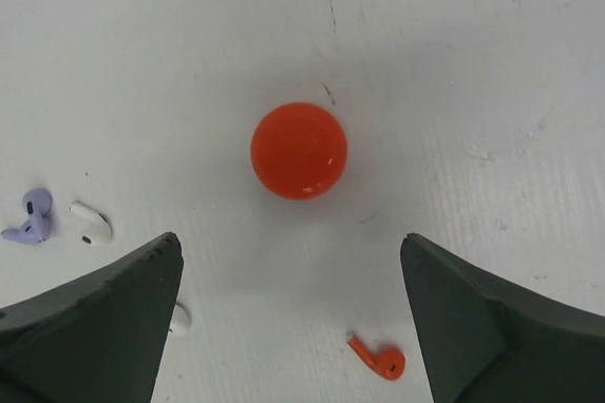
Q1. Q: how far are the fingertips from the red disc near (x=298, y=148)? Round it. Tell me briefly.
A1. The gap is 7 centimetres.

